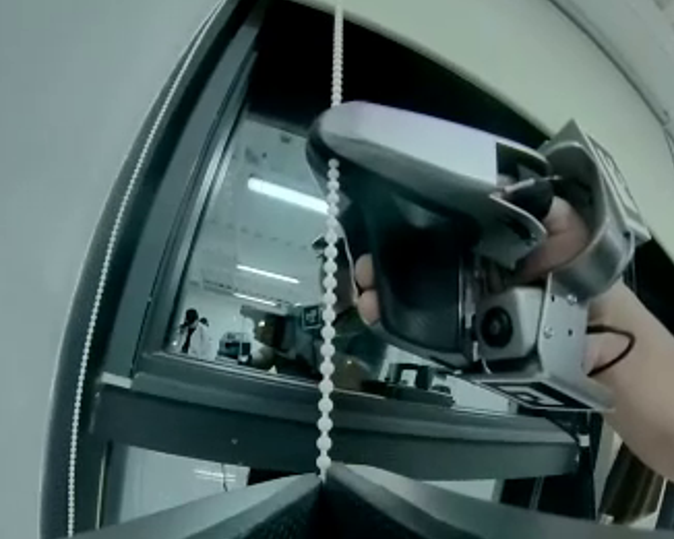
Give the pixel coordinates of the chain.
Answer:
[333,211]

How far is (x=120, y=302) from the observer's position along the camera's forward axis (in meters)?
0.285

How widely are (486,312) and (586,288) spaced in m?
0.049

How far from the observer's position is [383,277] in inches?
6.16

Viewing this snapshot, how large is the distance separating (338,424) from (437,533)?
0.320 metres

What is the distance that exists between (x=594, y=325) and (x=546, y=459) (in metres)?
0.543

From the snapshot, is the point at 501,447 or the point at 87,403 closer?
the point at 87,403

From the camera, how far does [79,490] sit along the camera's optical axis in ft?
0.736

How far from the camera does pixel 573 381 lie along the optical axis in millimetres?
118

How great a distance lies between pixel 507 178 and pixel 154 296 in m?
0.341

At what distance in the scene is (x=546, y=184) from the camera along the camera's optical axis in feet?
0.423

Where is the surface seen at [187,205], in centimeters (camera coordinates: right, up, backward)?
(-18.1, 8.3, -35.8)

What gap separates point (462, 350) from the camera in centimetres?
15.0

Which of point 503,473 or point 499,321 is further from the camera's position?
point 503,473

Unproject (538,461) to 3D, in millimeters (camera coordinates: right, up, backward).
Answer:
(388, -344, -463)

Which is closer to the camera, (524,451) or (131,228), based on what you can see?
(131,228)

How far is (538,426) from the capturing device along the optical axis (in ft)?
1.555

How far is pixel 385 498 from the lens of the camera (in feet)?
0.231
